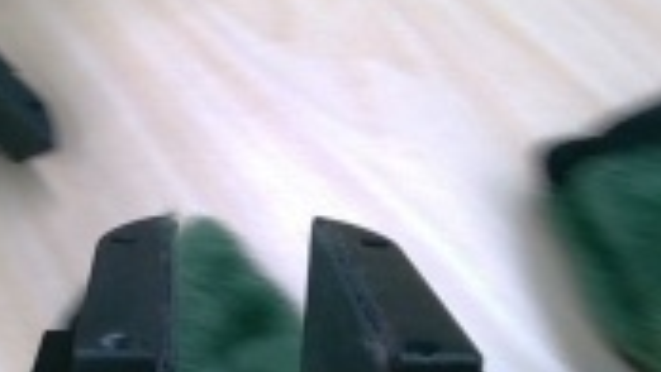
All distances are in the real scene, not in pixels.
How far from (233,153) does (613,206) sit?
3.56 inches

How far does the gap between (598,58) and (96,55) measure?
138 millimetres

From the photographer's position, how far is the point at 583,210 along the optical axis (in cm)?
18.0

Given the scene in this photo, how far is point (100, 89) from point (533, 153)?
116mm

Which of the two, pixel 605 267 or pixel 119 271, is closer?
pixel 119 271

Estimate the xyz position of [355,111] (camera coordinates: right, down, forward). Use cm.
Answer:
(0.5, -2.0, 22.7)

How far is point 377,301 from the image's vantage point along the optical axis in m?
0.09

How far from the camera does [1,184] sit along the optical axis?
0.21 meters

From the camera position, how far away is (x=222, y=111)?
8.85 inches

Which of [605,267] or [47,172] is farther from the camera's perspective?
[47,172]

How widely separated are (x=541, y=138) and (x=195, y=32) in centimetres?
9.9

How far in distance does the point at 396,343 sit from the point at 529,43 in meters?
0.18

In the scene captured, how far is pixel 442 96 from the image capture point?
231 millimetres

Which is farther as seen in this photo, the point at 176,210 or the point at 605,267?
the point at 176,210

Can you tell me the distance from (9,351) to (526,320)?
11.7cm

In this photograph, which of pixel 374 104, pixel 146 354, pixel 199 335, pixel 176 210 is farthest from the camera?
pixel 374 104

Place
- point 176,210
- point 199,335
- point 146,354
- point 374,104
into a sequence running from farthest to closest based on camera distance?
point 374,104 > point 176,210 > point 199,335 > point 146,354

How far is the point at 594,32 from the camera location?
0.811ft

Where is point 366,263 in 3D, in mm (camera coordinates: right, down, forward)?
(4, 9, 94)

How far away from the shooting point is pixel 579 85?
23.5 cm

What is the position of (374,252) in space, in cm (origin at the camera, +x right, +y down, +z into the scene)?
(0.5, 0.8, 9.8)

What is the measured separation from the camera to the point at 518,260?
0.20m

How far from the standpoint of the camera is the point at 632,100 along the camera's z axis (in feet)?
0.77
